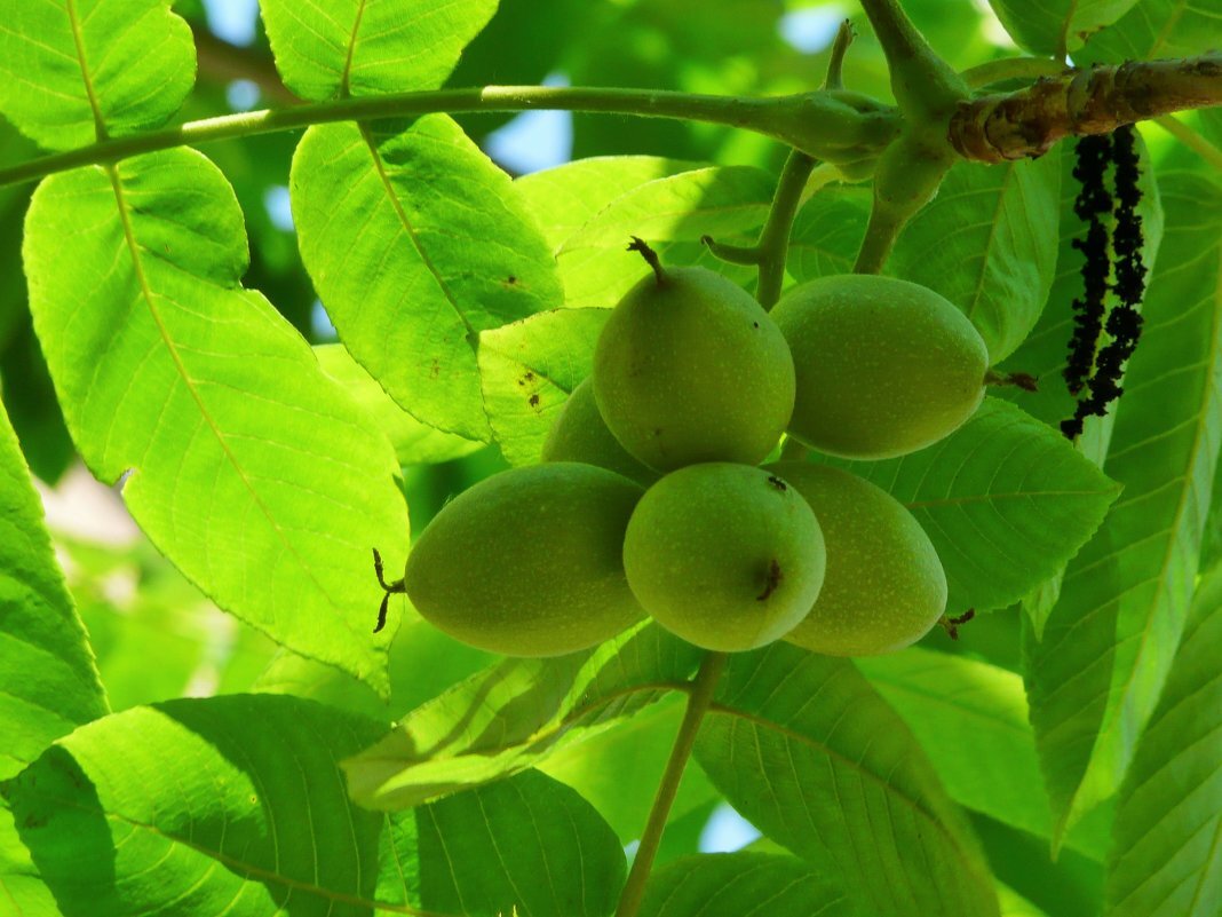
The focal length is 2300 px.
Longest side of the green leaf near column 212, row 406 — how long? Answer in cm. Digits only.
13.5
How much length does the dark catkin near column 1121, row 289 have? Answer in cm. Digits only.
6.5
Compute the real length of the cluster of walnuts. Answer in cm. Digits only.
11.5
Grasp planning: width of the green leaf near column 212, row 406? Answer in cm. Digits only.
5.5
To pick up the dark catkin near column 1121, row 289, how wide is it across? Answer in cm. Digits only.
0.8
